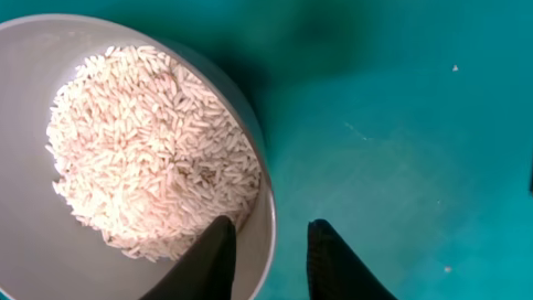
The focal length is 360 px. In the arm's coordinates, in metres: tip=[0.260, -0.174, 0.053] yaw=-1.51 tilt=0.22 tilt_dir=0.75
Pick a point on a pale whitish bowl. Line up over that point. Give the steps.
Pale whitish bowl: pixel (46, 260)
Where the gripper would land: (289, 153)
Error right in the picture ≈ -0.089 m
Error up in the picture ≈ -0.037 m
Picture right, in the arm's axes = (cos(yaw), sin(yaw)) = (cos(-1.51), sin(-1.51)) = (0.061, -0.998)
Picture up, in the arm's axes = (-sin(yaw), cos(yaw)) = (0.998, 0.061)
Move = error right × picture right + error up × picture up = -0.089 × (0.061, -0.998) + (-0.037) × (0.998, 0.061) = (-0.042, 0.087) m
Goal = tip + move = (0.260, -0.174) + (-0.042, 0.087) = (0.218, -0.087) m
Distance to move = √((-0.042)² + 0.087²) = 0.097 m
Lined up to begin with (within 0.02 m)? 0.097 ≥ 0.02, so no
